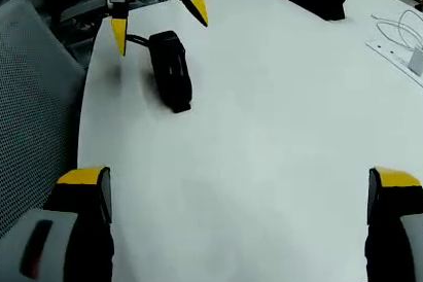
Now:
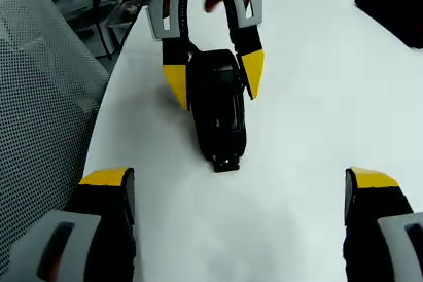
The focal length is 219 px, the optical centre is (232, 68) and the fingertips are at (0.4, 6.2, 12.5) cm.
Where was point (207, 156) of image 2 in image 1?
[166, 102]
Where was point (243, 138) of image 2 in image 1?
[189, 84]
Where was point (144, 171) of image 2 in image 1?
[123, 136]
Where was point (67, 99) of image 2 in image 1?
[52, 97]
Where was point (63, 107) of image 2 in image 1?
[49, 105]
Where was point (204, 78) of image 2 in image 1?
[157, 45]
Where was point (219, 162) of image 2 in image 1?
[176, 110]
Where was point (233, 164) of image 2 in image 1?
[186, 104]
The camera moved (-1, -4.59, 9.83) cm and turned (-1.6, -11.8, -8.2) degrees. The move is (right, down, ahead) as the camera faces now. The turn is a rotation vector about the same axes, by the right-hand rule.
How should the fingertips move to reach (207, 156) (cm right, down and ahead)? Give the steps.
In image 1: (166, 102)
Lens distortion: too large to triangulate
Depth ≈ 19.0 cm
Right of the camera ≈ -2.3 cm
Down from the camera ≈ 8.1 cm
Offset = (right, down, depth) - fingertips = (-2.3, 8.1, 19.0) - (0.4, 6.2, 12.5) = (-2.7, 1.9, 6.5) cm
Would closing now pinch that exact spot? no
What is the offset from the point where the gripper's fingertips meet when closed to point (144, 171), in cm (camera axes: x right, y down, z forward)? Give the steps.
In image 1: (123, 136)
Lens distortion: too large to triangulate
Depth ≈ 18.5 cm
Right of the camera ≈ -8.6 cm
Down from the camera ≈ 10.0 cm
Offset = (right, down, depth) - fingertips = (-8.6, 10.0, 18.5) - (0.4, 6.2, 12.5) = (-9.0, 3.8, 6.0) cm
Would closing now pinch that exact spot? no
